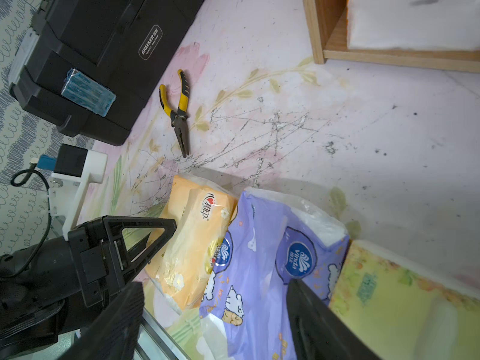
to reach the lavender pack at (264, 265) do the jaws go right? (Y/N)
Y.
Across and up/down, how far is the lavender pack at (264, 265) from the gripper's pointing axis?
The gripper should go 0.04 m to the right and 0.06 m down.
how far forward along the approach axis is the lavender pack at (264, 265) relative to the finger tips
Looks like 0.06 m.
